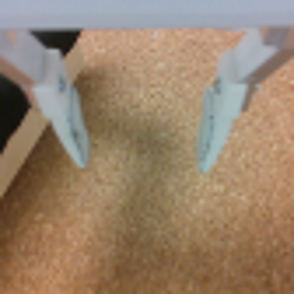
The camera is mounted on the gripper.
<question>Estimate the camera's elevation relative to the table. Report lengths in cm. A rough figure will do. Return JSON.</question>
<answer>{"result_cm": 27}</answer>
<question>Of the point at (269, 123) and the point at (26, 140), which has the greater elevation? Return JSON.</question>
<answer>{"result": "point at (26, 140)"}</answer>
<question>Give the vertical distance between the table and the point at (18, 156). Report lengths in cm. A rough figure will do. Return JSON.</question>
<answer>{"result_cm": 3}</answer>
